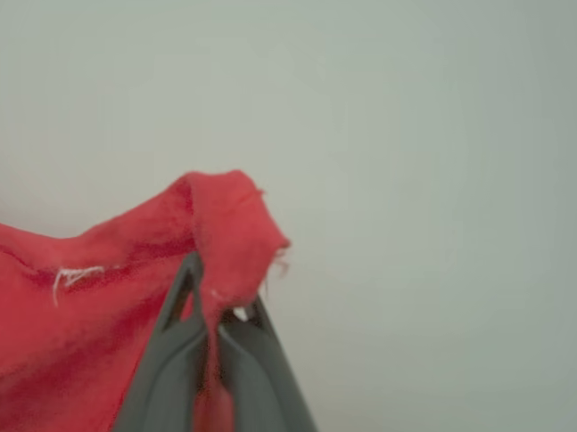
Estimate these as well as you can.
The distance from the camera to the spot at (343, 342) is 286 mm.
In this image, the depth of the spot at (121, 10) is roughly 273 mm.
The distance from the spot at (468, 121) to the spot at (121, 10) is 231 mm.
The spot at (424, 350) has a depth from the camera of 286 mm.
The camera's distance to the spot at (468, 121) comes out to 294 mm.
